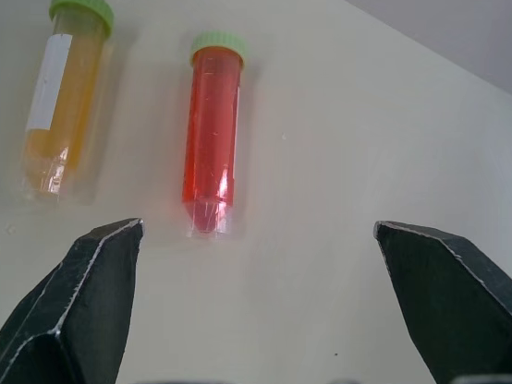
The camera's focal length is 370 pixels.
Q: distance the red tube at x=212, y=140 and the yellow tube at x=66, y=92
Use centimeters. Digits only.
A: 8.4
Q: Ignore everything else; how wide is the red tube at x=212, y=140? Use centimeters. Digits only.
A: 2.9
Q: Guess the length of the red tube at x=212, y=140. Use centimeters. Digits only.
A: 12.6
